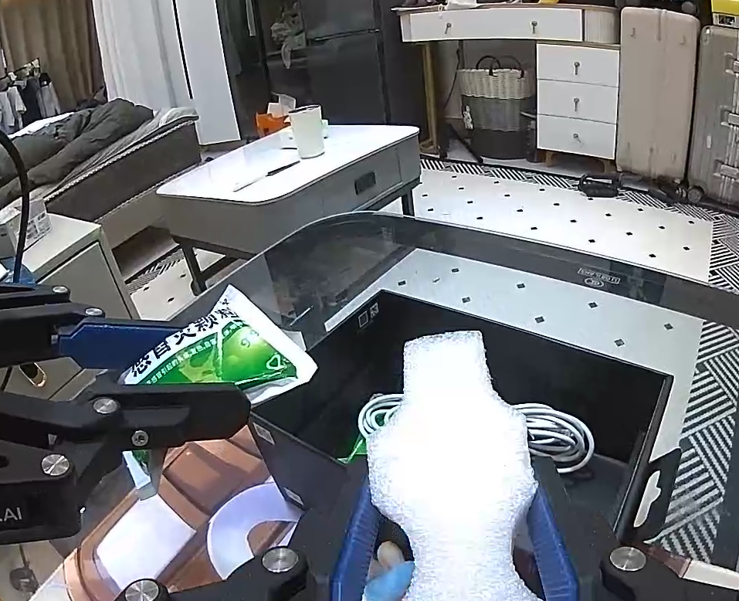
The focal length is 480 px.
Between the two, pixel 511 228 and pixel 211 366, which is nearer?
pixel 211 366

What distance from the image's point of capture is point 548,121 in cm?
179.5

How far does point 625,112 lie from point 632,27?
35.7 centimetres

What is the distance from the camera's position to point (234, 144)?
10.521 ft

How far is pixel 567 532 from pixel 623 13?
1893mm

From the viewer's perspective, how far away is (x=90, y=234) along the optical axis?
649 millimetres

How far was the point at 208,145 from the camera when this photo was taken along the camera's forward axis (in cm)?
343.0

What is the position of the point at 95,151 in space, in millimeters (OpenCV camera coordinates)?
(-1095, -600, 1576)

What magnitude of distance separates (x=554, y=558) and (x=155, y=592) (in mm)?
75

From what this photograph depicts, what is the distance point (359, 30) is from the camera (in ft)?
6.78

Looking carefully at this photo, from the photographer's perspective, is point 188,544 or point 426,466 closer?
point 426,466

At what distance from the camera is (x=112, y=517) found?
256mm

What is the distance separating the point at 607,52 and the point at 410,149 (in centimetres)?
95.2

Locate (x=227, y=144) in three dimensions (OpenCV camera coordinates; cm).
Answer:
(-107.9, -116.1, 328.5)

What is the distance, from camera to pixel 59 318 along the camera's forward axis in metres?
0.15

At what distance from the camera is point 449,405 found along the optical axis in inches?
4.49

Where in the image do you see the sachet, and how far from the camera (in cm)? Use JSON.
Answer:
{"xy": [222, 353], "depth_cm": 16.2}

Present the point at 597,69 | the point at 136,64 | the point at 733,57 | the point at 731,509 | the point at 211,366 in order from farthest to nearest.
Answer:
the point at 136,64 > the point at 597,69 > the point at 733,57 > the point at 731,509 > the point at 211,366
